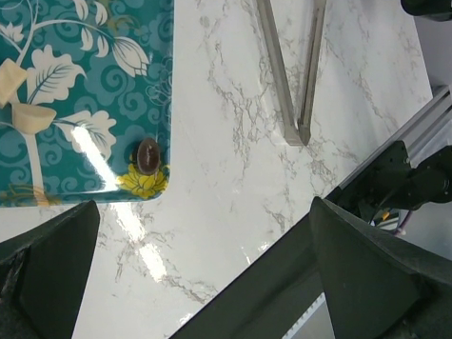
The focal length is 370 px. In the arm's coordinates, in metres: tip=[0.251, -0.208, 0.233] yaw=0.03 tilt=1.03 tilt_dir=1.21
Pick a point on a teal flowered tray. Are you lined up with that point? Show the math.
Teal flowered tray: at (74, 6)
Going straight down, the gripper lands at: (75, 190)
Gap right in the picture ≈ -0.004 m
Gap up in the picture ≈ 0.164 m
Picture right, in the arm's axes = (cos(yaw), sin(yaw)) = (cos(0.03), sin(0.03)) = (1.000, 0.030)
Picture up, in the arm's axes = (-sin(yaw), cos(yaw)) = (-0.030, 1.000)
Move = gap right × picture right + gap up × picture up = -0.004 × (1.000, 0.030) + 0.164 × (-0.030, 1.000) = (-0.009, 0.164) m
Goal = tip + move = (0.251, -0.208) + (-0.009, 0.164) = (0.242, -0.044) m
Length of the move = √((-0.009)² + 0.164²) = 0.164 m
Lined up (within 0.02 m)? 0.164 ≥ 0.02, so no
